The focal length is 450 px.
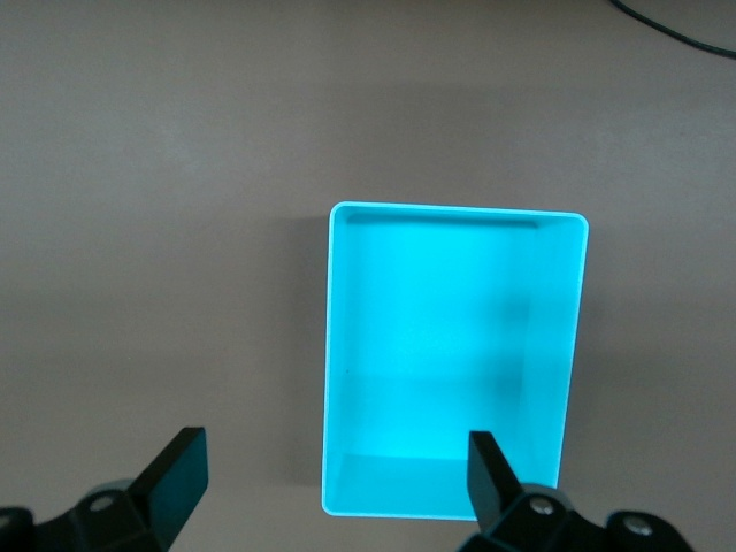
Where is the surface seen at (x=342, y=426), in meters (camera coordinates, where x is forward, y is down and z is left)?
(0.547, 0.183, 0.035)

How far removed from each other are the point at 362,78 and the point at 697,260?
440mm

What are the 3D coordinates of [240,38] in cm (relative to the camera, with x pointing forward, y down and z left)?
(48.5, -26.3, 14.2)

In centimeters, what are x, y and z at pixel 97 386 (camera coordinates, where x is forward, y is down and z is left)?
(54.4, 13.5, 33.7)

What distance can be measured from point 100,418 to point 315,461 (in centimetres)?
27.4

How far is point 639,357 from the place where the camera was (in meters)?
0.533

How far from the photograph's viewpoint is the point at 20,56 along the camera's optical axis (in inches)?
19.24

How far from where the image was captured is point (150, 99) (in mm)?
494

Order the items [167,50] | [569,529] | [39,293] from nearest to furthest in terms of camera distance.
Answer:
[569,529], [167,50], [39,293]

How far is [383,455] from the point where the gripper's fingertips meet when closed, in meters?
0.426

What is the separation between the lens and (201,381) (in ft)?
1.777

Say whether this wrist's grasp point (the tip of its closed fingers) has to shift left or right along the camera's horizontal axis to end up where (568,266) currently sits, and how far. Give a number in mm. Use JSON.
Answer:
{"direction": "right", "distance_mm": 211}

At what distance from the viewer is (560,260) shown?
1.529 feet

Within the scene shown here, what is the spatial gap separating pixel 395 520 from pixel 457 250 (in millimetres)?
353

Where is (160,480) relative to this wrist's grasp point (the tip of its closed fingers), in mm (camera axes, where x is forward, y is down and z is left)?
(-47, -6, 45)

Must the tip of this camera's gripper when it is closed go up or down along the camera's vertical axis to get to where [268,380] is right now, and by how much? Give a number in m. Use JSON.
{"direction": "down", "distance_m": 0.065}

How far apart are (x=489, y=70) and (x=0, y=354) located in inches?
26.30

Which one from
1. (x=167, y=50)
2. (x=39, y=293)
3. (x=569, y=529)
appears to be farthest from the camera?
(x=39, y=293)

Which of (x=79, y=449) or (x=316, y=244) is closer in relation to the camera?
(x=316, y=244)

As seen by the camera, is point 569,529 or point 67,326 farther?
point 67,326

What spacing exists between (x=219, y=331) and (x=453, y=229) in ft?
0.995

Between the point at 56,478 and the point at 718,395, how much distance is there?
2.733 feet

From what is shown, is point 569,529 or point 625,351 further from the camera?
point 625,351

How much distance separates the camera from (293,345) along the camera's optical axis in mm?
534

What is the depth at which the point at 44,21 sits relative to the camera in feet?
1.586

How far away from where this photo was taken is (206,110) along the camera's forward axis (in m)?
0.496

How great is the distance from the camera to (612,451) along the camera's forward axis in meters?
0.550
